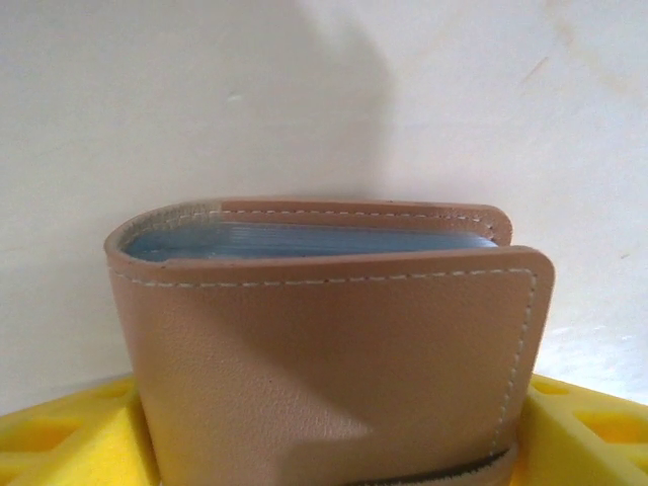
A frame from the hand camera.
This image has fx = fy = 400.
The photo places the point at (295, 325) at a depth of 2.5 in.
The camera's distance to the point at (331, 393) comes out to 2.6 in.
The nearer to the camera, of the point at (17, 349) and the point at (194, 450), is the point at (194, 450).
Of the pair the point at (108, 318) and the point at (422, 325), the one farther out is the point at (108, 318).
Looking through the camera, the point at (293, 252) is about 3.2 in away.
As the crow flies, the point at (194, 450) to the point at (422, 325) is 1.8 in.
